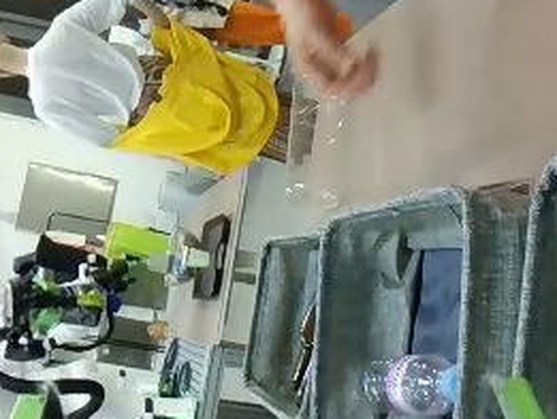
(1) Need depth of the spot at x=515, y=180 from the camera.
Solution: 2.1 feet
(2) Which one is farther, camera-wise: the spot at x=212, y=375 or the spot at x=421, y=41?
Solution: the spot at x=212, y=375
(3) From this vantage point, how far off is the spot at x=231, y=110?
Solution: 8.8 feet
(4) What's the 3D distance the spot at x=421, y=41 to the spot at x=231, y=110?
Solution: 5.9 feet
